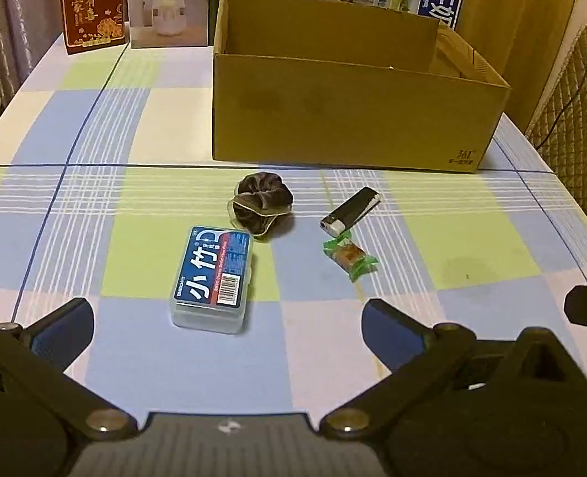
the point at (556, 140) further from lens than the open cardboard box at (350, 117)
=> yep
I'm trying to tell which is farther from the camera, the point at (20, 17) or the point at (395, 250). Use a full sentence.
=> Of the point at (20, 17) and the point at (395, 250), the one with the larger depth is the point at (20, 17).
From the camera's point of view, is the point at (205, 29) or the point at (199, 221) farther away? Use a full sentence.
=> Measured from the camera, the farther of the point at (199, 221) and the point at (205, 29) is the point at (205, 29).
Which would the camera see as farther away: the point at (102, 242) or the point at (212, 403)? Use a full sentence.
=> Seen from the camera, of the point at (102, 242) and the point at (212, 403) the further one is the point at (102, 242).
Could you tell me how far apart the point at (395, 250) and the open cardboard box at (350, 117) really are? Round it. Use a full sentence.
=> Measured in 3D, the distance from the point at (395, 250) to the open cardboard box at (350, 117) is 0.14 metres.
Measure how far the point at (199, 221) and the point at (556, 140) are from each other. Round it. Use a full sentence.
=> The straight-line distance between the point at (199, 221) and the point at (556, 140) is 0.98 metres.
